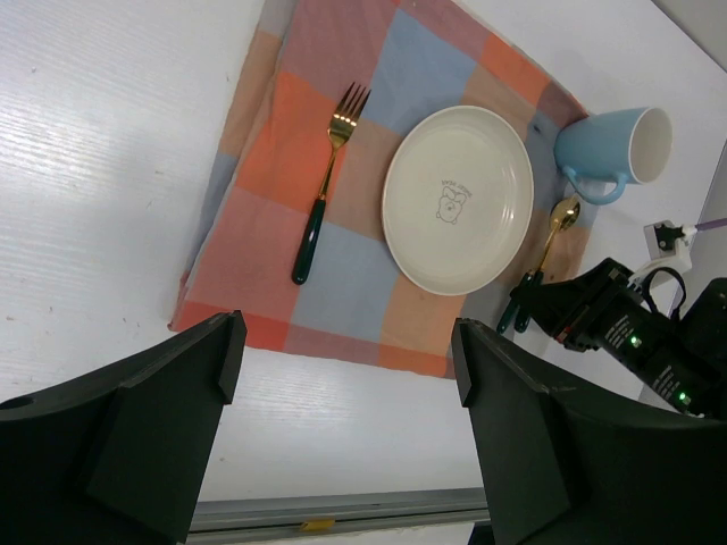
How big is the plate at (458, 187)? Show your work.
Real size ≈ 20.0 cm
Edges: (457, 107), (457, 294)
Apparent size = 294 - 107 = 187 px
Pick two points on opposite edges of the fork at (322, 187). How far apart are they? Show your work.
Real size ≈ 18.8 cm
Edges: (292, 278), (357, 85)
Apparent size = √((357 - 292)² + (278 - 85)²) = 204 px
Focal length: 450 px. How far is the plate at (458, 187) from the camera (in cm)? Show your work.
Depth = focal length · real size / apparent size = 450 · 20.0 / 187 = 48.1 cm
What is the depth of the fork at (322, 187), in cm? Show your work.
Depth = focal length · real size / apparent size = 450 · 18.8 / 204 = 41.5 cm
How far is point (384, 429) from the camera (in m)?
0.520
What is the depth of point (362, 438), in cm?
50.9
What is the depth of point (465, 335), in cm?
14.3
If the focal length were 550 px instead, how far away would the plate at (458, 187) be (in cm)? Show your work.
Depth = focal length · real size / apparent size = 550 · 20.0 / 187 = 58.8 cm
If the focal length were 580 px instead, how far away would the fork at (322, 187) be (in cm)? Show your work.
Depth = focal length · real size / apparent size = 580 · 18.8 / 204 = 53.5 cm
